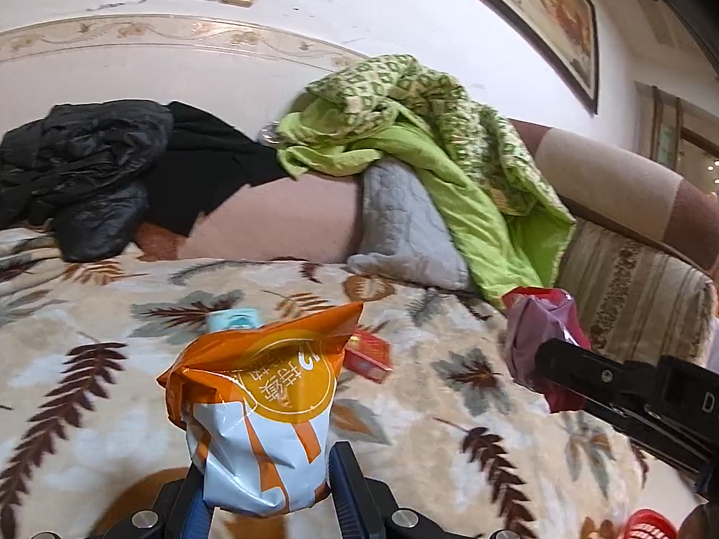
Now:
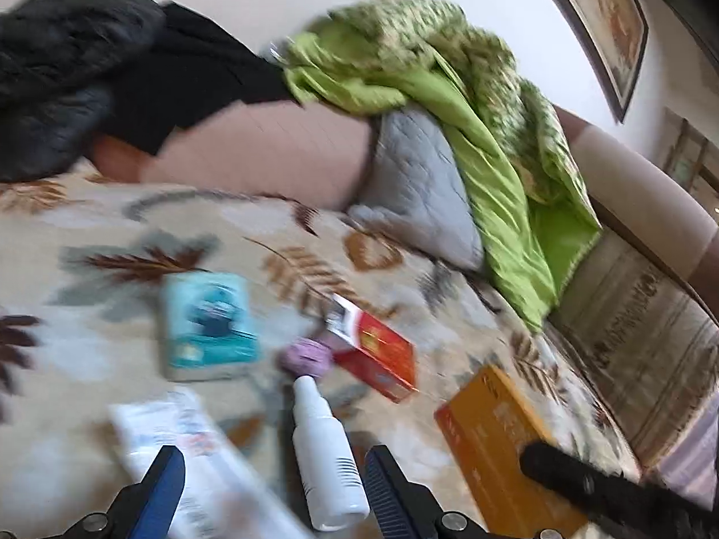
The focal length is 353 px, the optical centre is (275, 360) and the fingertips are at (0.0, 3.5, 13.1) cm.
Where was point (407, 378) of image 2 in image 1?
[384, 364]
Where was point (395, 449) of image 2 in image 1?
[377, 410]
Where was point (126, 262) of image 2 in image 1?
[179, 312]
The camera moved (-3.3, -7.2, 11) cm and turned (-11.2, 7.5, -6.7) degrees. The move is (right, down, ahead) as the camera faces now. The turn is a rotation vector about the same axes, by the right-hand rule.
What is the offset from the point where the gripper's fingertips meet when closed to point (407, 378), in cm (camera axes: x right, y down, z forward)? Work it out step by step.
Match in image 1: (384, 364)
Lens distortion: small
Without the rotation = (384, 364) rotated by (11.2, -7.5, 6.7) degrees = (339, 305)
Shift in y = 305 - 378 = -73 px
Pixels from centre = 305 - 360 = -55 px
Depth = (focal length * move down - pixels from centre * move ahead) / shift = (353 * (-7.2) - (-55) * 11) / (-73) = (-2541.6 - (-605)) / (-73) = -1936.6 / (-73) = 26.5 cm
Right of the camera ~ 10.5 cm
Down from the camera ~ 1.4 cm
From the fingertips = (right, down, depth) - fingertips = (10.5, 1.4, 26.5) - (0.0, 3.5, 13.1) = (10.5, -2.1, 13.4) cm
Would closing now pinch that exact spot? no
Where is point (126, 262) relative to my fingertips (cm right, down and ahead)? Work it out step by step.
Match in image 1: (179, 312)
Lens distortion: too large to triangulate
Depth ~ 27.3 cm
Right of the camera ~ -12.7 cm
Down from the camera ~ -8.4 cm
From the fingertips = (right, down, depth) - fingertips = (-12.7, -8.4, 27.3) - (0.0, 3.5, 13.1) = (-12.7, -11.9, 14.2) cm
Would closing now pinch that exact spot? no
